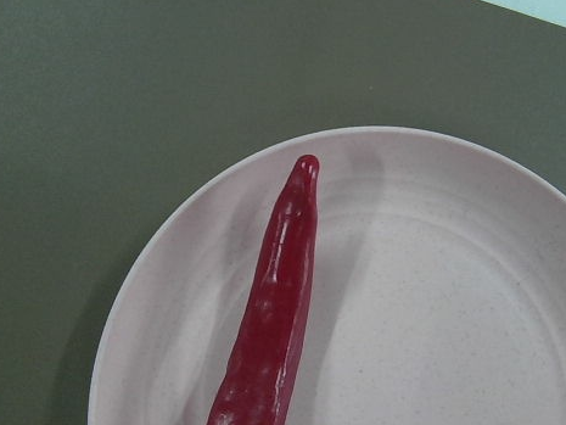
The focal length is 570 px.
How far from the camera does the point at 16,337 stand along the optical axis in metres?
0.24

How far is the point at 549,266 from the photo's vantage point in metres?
0.24

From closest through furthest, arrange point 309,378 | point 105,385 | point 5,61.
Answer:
1. point 105,385
2. point 309,378
3. point 5,61

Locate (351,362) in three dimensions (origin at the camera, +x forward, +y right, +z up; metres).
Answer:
(0.238, 0.029, -0.064)

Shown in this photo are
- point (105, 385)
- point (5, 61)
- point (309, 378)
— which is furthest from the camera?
point (5, 61)

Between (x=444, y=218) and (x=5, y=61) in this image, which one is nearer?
(x=444, y=218)

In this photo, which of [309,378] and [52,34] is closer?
[309,378]

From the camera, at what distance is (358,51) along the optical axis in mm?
286

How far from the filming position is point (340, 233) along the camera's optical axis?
0.835ft

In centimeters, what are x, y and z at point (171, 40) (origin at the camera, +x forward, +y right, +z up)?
(28.6, -5.6, 8.6)

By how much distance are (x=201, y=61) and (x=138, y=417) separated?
0.550 ft

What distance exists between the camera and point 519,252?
0.25 meters

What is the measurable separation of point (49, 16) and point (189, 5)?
70mm

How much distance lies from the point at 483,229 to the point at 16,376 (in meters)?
0.21

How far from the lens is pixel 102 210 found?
0.26 meters

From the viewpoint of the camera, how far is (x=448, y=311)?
244 mm

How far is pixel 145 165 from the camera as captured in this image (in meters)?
0.27

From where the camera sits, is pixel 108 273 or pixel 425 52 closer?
pixel 108 273

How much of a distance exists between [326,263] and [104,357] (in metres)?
0.10

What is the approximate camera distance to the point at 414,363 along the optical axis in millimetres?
238

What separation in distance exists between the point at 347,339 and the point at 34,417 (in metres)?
0.14

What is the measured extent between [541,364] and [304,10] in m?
0.20

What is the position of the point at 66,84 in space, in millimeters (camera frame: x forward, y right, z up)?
(279, -105, 62)
